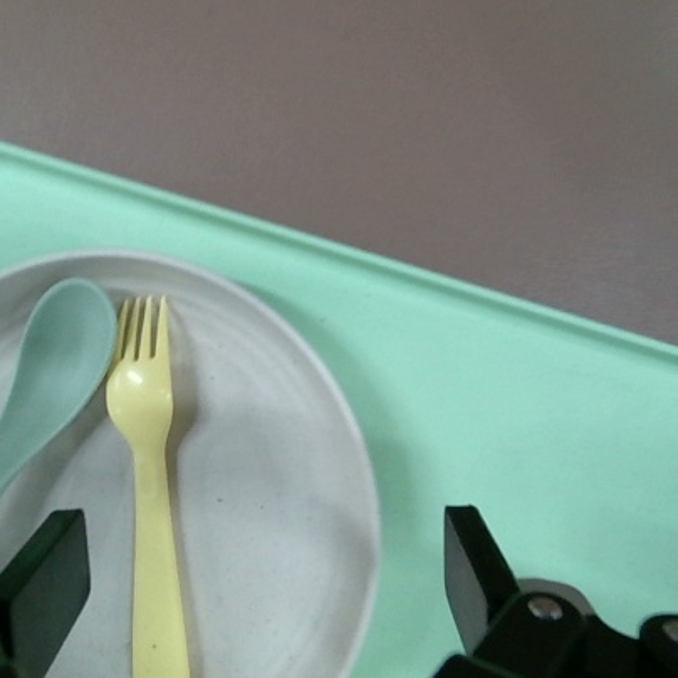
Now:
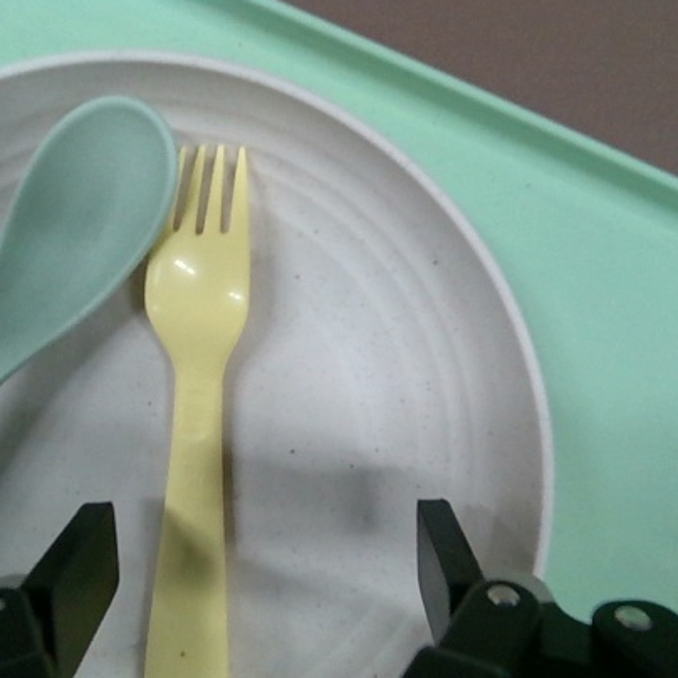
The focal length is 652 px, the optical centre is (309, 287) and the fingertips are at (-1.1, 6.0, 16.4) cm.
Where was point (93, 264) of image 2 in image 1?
[73, 385]
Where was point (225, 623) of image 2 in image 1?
[182, 622]
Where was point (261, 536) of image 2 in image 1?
[203, 561]
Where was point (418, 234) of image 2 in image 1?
[281, 344]
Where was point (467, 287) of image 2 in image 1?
[313, 378]
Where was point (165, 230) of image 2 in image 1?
[114, 360]
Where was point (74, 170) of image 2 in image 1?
[55, 326]
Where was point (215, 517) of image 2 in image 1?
[165, 549]
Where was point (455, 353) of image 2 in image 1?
[320, 422]
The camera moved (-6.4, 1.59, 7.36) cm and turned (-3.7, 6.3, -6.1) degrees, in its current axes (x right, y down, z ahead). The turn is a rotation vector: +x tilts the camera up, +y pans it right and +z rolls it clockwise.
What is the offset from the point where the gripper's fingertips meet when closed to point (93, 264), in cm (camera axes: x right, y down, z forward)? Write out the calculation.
In image 1: (73, 385)
Lens distortion: small
Corrected for the turn = (73, 385) rotated by (3.7, -6.3, 6.1) degrees = (-17, 315)
Parallax in x = -17 - 93 = -110 px
Pixels from centre = -17 - 309 = -326 px
Depth = (focal length · move right - pixels from centre · move ahead) / parallax = (652 · (-6.4) - (-326) · 7.36) / (-110) = (-4172.8 - (-2399.36)) / (-110) = -1773.44 / (-110) = 16.1 cm
Right of the camera = (x - centre x) · depth / focal length = (93 - 309) · 16.1 / 652 = -5.3 cm
Down from the camera = (y - centre y) · depth / focal length = (264 - 287) · 16.1 / 652 = -0.6 cm
From the fingertips = (right, down, depth) - fingertips = (-5.3, -0.6, 16.1) - (-1.1, 6.0, 16.4) = (-4.2, -6.6, -0.3) cm
Is that point where the fingertips would close? no
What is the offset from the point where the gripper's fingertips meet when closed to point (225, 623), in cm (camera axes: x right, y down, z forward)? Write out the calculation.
In image 1: (182, 622)
Lens distortion: small
Corrected for the turn = (182, 622) rotated by (3.7, -6.3, 6.1) degrees = (78, 561)
Parallax in x = 78 - 225 = -147 px
Pixels from centre = 78 - 309 = -231 px
Depth = (focal length · move right - pixels from centre · move ahead) / parallax = (652 · (-6.4) - (-231) · 7.36) / (-147) = (-4172.8 - (-1700.16)) / (-147) = -2472.64 / (-147) = 16.8 cm
Right of the camera = (x - centre x) · depth / focal length = (225 - 309) · 16.8 / 652 = -2.2 cm
Down from the camera = (y - centre y) · depth / focal length = (623 - 287) · 16.8 / 652 = 8.7 cm
From the fingertips = (right, down, depth) - fingertips = (-2.2, 8.7, 16.8) - (-1.1, 6.0, 16.4) = (-1.1, 2.7, 0.4) cm
Is that point where the fingertips would close? no
